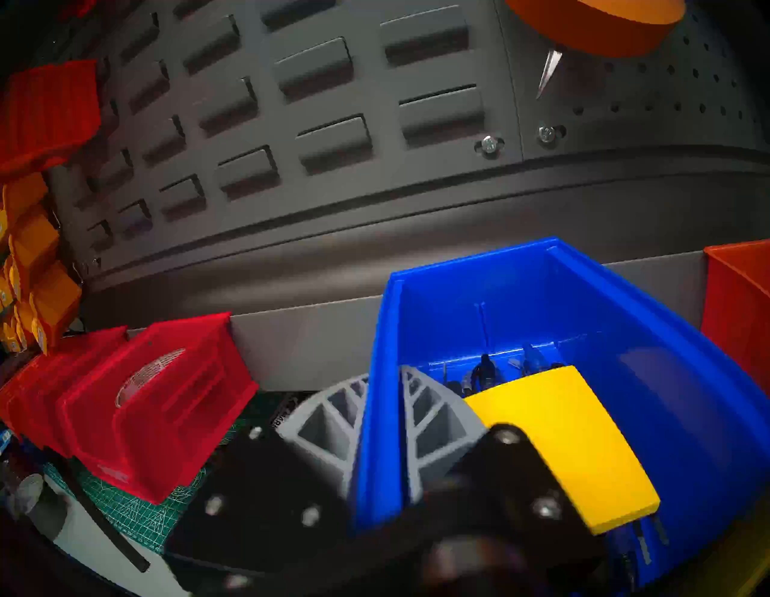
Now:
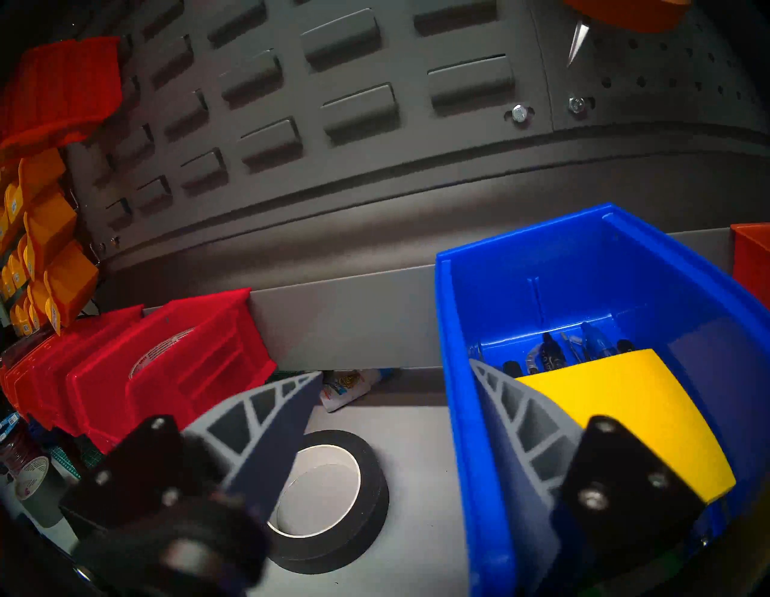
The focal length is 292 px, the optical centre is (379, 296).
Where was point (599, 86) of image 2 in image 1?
[570, 114]
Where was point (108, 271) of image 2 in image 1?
[91, 290]
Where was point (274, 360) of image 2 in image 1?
[256, 382]
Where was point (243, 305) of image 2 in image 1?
[224, 329]
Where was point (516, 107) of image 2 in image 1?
[486, 138]
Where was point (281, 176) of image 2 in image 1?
[258, 203]
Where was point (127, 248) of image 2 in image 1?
[109, 268]
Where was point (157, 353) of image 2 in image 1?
[141, 376]
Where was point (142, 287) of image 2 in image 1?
[125, 306]
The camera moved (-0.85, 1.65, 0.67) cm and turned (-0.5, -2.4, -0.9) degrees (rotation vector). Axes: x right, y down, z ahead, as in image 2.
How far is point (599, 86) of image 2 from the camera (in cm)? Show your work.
In image 1: (570, 114)
Lens distortion: too large to triangulate
Depth by eye ~ 14.5 cm
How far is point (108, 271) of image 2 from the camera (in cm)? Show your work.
In image 1: (91, 290)
Lens distortion: too large to triangulate
Depth by eye ~ 33.0 cm
